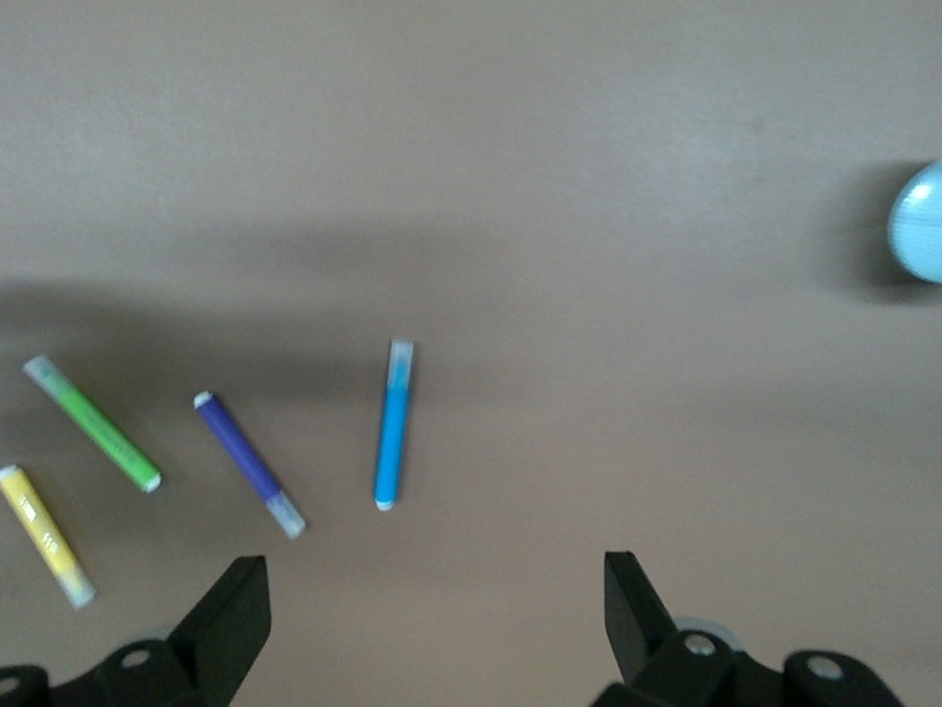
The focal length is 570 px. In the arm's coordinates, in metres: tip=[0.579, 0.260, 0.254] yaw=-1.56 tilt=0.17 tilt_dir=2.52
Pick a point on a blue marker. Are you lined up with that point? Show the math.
Blue marker: at (208, 404)
Where the gripper would land: (491, 351)
Offset right in the image ≈ -0.212 m
Offset up in the image ≈ -0.042 m
Image right, in the arm's axes = (cos(yaw), sin(yaw)) = (cos(-1.56), sin(-1.56)) = (0.011, -1.000)
Image up, in the arm's axes = (-sin(yaw), cos(yaw)) = (1.000, 0.011)
Move = offset right · image right + offset up · image up = -0.212 · (0.011, -1.000) + (-0.042) · (1.000, 0.011) = (-0.044, 0.212) m
Goal = tip + move = (0.579, 0.260) + (-0.044, 0.212) = (0.535, 0.472) m
Distance to move = √((-0.044)² + 0.212²) = 0.217 m
Lined up (within 0.02 m)? 0.217 ≥ 0.02, so no
